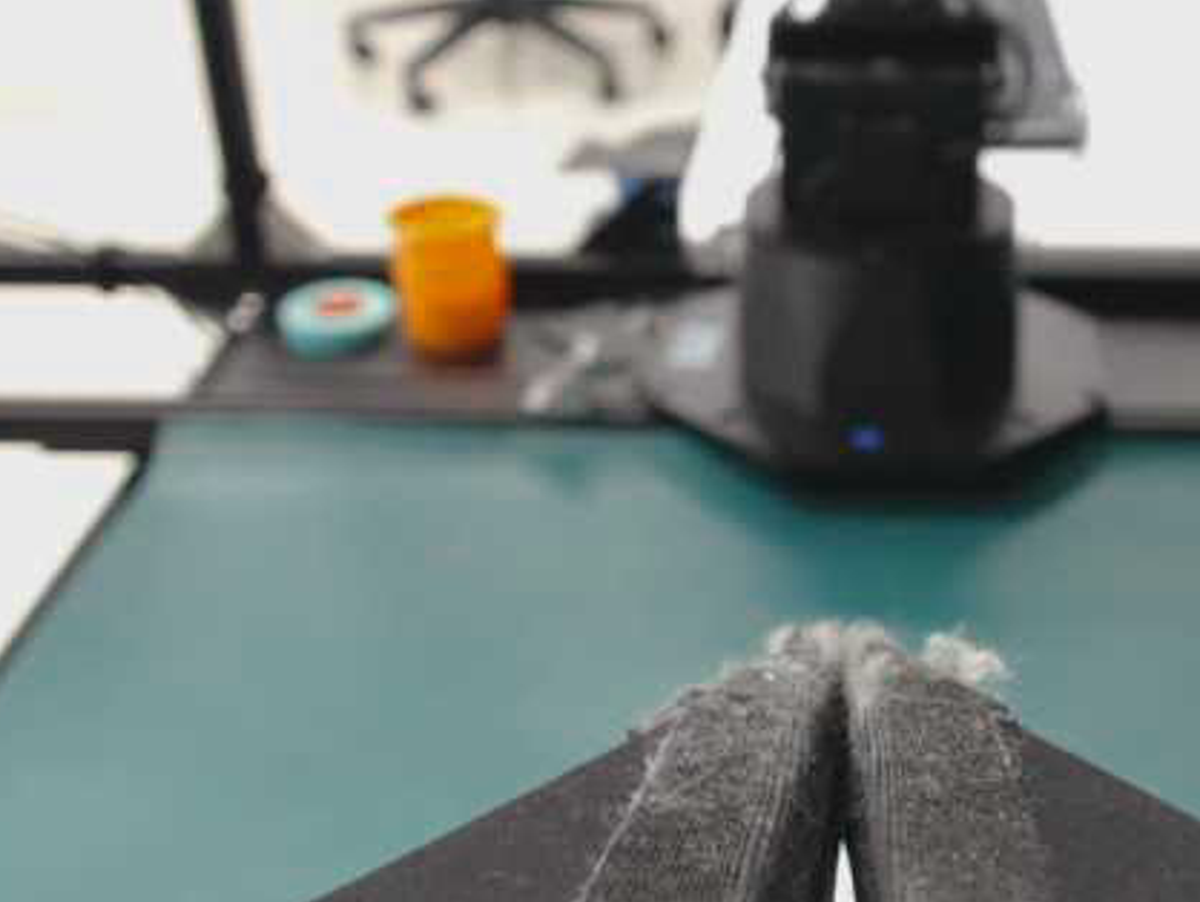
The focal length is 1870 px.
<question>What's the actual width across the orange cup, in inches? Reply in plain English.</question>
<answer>Just about 2.2 in.</answer>
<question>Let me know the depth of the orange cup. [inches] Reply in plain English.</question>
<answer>36.4 in.</answer>
